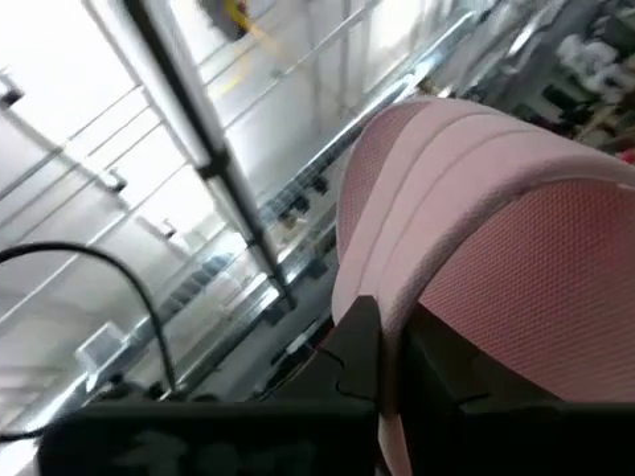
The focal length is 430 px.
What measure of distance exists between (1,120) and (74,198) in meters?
0.735

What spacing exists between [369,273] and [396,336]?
0.096ft

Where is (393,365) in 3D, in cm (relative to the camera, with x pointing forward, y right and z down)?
(8.9, 1.6, 2.7)

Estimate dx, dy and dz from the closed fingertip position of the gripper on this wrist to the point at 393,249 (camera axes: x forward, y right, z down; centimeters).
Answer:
(-0.6, 0.2, -1.6)

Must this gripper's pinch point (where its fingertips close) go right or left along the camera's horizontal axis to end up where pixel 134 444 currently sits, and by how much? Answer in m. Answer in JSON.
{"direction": "left", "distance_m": 0.032}

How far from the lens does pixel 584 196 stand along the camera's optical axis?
0.409ft

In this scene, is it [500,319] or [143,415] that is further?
[500,319]

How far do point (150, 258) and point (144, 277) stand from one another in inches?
9.86

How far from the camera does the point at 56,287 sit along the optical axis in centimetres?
313.3

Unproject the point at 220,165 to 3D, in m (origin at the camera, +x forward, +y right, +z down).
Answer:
(2.169, -0.482, -0.360)

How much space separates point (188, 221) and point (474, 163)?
3.991 meters

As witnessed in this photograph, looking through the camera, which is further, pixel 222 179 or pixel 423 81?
pixel 423 81

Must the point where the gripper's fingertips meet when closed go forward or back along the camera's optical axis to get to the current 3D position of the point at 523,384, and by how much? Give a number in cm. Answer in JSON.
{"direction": "back", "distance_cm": 4.7}

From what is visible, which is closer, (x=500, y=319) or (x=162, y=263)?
(x=500, y=319)

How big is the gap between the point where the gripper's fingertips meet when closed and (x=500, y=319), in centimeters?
5.9

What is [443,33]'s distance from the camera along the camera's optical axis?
476.2 centimetres

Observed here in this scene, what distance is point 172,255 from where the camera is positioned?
4031 mm

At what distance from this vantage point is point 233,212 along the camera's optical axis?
2672mm

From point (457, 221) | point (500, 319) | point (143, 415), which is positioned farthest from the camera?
point (500, 319)

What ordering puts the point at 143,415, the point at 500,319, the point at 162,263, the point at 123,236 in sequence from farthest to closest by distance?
the point at 162,263 → the point at 123,236 → the point at 500,319 → the point at 143,415

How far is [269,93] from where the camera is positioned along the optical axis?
3506 mm

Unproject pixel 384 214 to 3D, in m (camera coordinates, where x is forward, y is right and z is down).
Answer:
(0.123, 0.019, -0.007)

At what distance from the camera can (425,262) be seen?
83 mm

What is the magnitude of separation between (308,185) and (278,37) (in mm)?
1760

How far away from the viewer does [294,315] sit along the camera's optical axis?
5.210 metres

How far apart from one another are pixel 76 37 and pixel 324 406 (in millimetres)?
2553

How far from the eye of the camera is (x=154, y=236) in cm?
362.7
